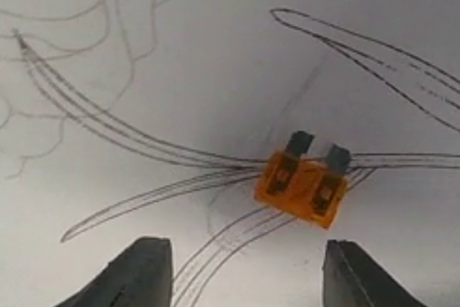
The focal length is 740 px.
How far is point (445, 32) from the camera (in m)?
0.156
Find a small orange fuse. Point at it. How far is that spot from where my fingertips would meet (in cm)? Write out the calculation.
Where the fingertips would meet: at (230, 258), depth ≈ 14.9 cm
Small orange fuse: at (309, 188), depth ≈ 16.6 cm
Forward = object depth − fingertip depth = 16.6 − 14.9 = 1.7 cm
Right of the fingertips ≈ 1.7 cm
Down from the fingertips ≈ -1.4 cm
Straight-line distance = √(forward² + right² + down²) = √(1.7² + 1.7² + (-1.4)²) = 2.8 cm
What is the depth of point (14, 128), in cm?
16.6
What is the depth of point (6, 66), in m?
0.162
